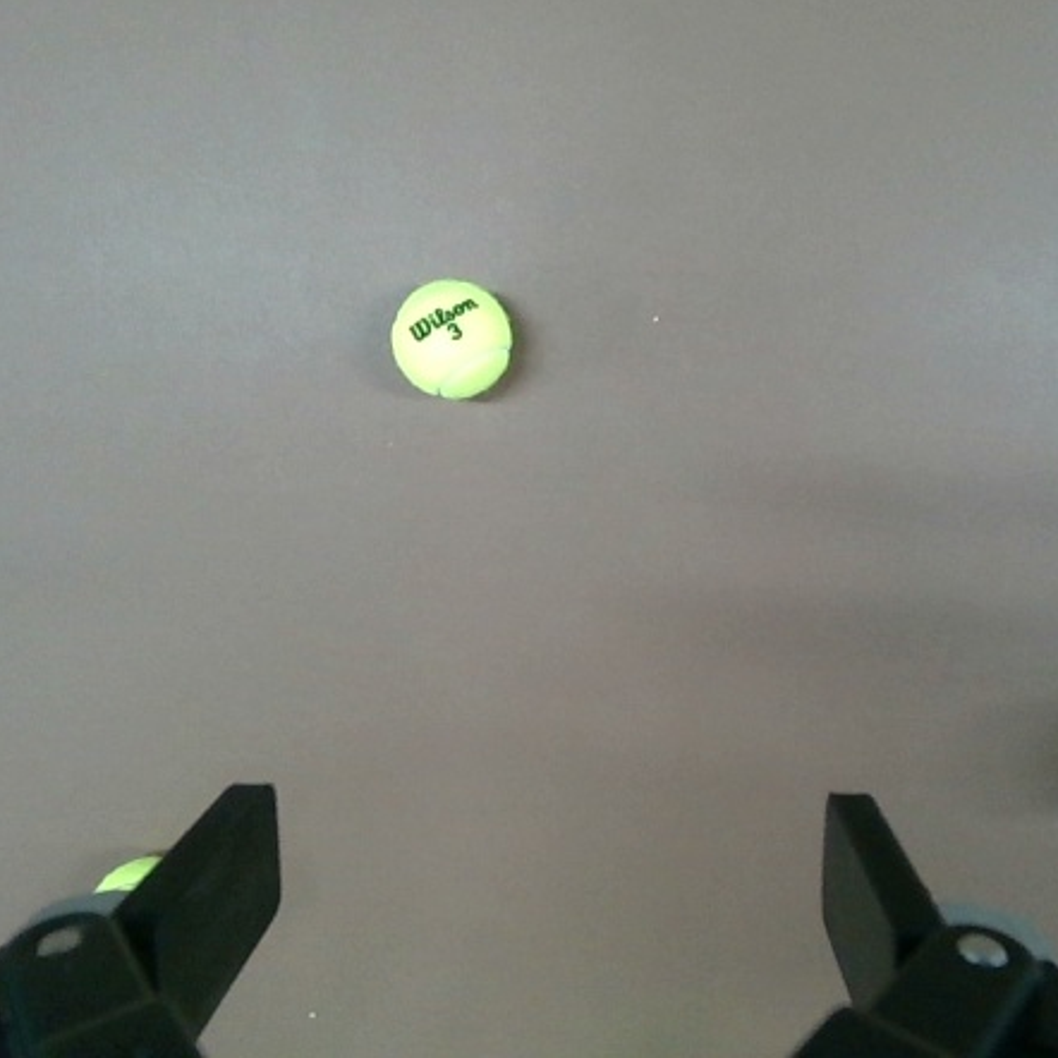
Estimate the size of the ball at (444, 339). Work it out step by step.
Physical size ≈ 6.6 cm
Opposite edges: (393, 339), (511, 339)
Apparent size = 511 − 393 = 118 px
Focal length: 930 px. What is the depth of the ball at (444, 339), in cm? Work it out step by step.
Distance = focal length × physical size ÷ apparent size = 930 × 6.6 ÷ 118 = 52.0 cm
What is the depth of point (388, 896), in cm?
63.0
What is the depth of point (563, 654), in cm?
60.7
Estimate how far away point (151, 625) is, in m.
0.60
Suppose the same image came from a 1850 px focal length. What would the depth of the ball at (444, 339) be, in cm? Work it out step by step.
Distance = focal length × physical size ÷ apparent size = 1850 × 6.6 ÷ 118 = 103.5 cm
